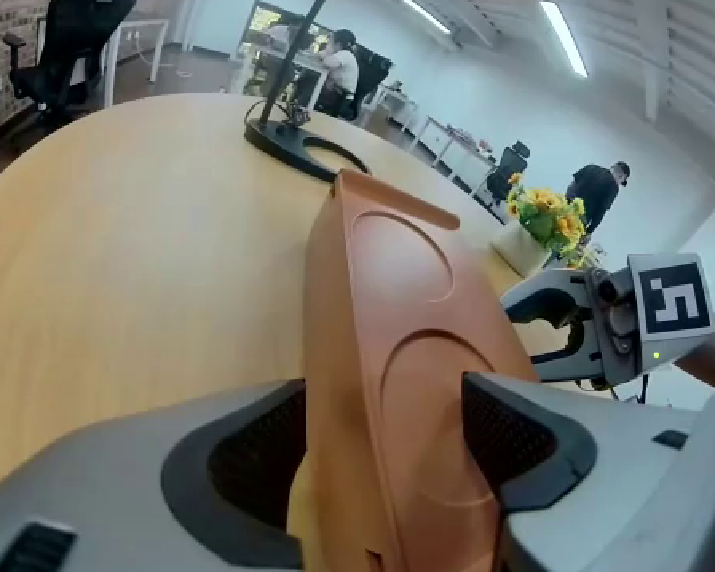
Work out how far the box at pixel 393,313 is from the camera's viewpoint. About 0.126 m from the camera.
is the spot at 418,190 further away than 1.1 m from cam no
How far into the scene is the spot at 546,369, counting from the camera? 0.146 m.
I'm checking: the spot at 455,336 further than 0.18 m from the camera? no
What's the distance between the spot at 283,360 and the box at pixel 393,313? Roughly 0.085 m in a straight line.
Let me know the depth of the spot at 560,168. Maybe 2.446 m.
What's the depth to the spot at 541,293? 0.186 m or so.
The spot at 283,360 and the spot at 369,344: which of them is farther from the lens? Probably the spot at 283,360.
